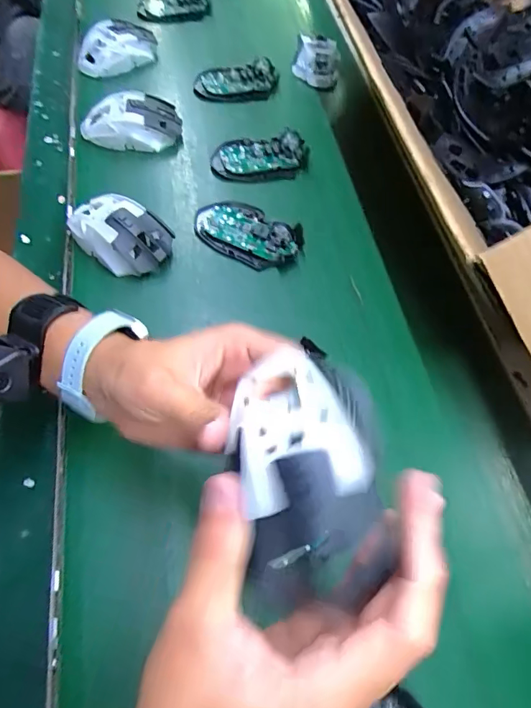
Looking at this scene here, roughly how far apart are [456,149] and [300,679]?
0.463 m

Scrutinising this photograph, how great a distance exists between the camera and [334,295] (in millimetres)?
479

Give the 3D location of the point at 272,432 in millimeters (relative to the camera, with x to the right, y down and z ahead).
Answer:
(3, 35, 207)

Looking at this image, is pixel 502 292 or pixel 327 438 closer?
pixel 327 438

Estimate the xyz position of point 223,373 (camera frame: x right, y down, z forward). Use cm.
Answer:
(-2.4, 1.1, 27.1)

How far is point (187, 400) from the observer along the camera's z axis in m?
0.238

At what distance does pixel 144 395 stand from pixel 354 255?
1.040 feet

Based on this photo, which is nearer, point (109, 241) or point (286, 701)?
point (286, 701)

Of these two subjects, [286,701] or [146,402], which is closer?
[286,701]

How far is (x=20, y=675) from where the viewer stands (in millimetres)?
294

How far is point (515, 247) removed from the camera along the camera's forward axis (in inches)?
11.93

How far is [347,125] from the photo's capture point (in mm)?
647

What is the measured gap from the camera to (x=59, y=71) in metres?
0.617

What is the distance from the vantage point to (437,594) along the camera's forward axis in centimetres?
17.3

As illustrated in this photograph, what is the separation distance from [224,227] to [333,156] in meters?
0.184

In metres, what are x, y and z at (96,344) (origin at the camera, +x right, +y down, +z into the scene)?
(-0.109, -0.006, 0.301)

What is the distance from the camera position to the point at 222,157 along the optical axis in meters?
0.538

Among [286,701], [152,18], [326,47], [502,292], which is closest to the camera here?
[286,701]

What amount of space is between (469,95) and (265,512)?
0.520 meters

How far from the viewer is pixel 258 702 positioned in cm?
17.6

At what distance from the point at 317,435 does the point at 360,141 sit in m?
0.580

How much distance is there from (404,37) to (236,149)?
248 mm

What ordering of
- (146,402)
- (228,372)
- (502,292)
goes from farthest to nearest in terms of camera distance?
(502,292)
(228,372)
(146,402)
